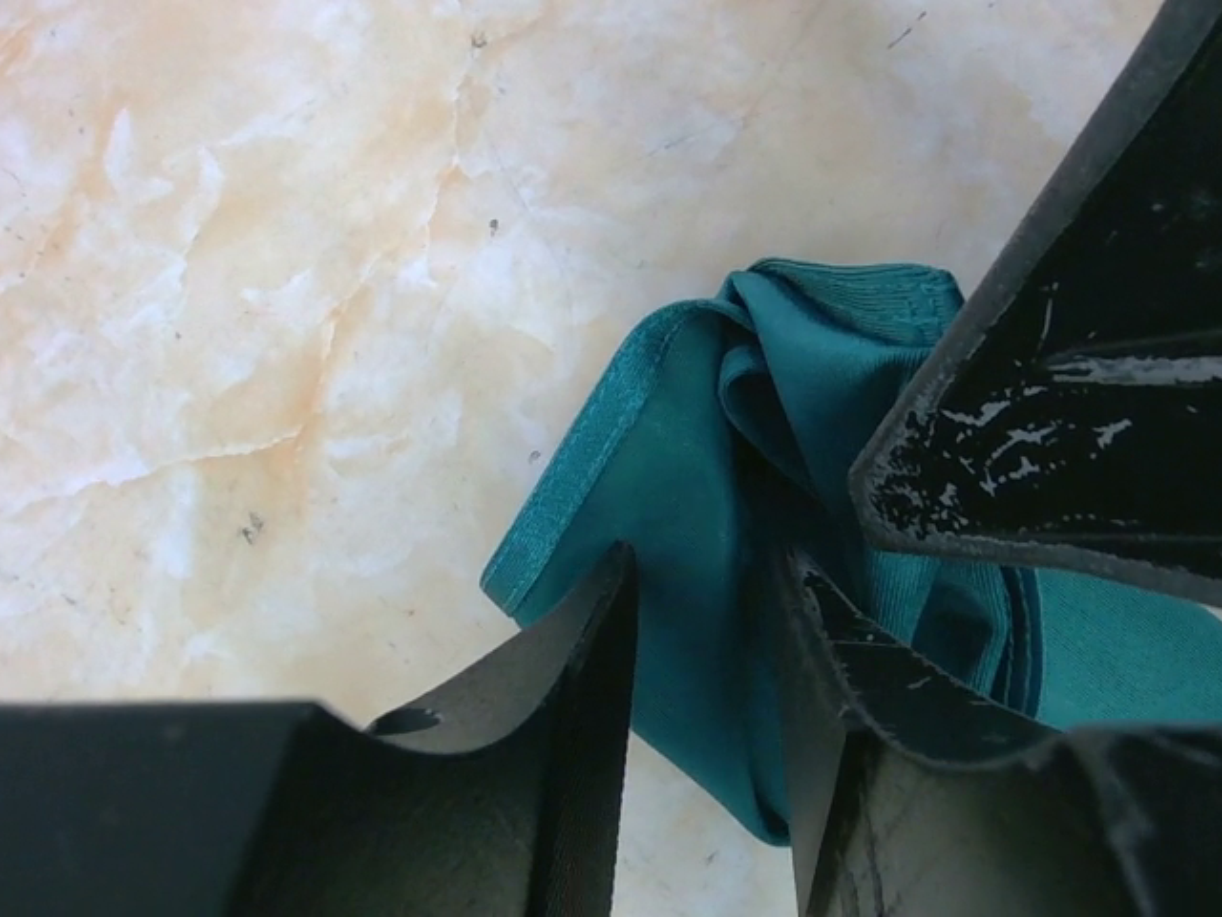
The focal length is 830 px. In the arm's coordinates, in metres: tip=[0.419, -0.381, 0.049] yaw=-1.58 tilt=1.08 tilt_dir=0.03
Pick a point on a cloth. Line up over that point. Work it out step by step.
Cloth: pixel (755, 377)
Spot straight below the gripper: (704, 565)
Offset right in the image ≈ 0.010 m
Offset up in the image ≈ 0.032 m
Image right, in the arm's axes = (cos(yaw), sin(yaw)) = (cos(-1.58), sin(-1.58)) = (-0.009, -1.000)
Image up, in the arm's axes = (-sin(yaw), cos(yaw)) = (1.000, -0.009)
Move = offset right × image right + offset up × image up = 0.010 × (-0.009, -1.000) + 0.032 × (1.000, -0.009) = (0.032, -0.010) m
Target = tip + move = (0.419, -0.381) + (0.032, -0.010) = (0.451, -0.391) m
Distance to move = √(0.032² + (-0.010)²) = 0.034 m
Already lined up (within 0.02 m)? 0.034 ≥ 0.02, so no
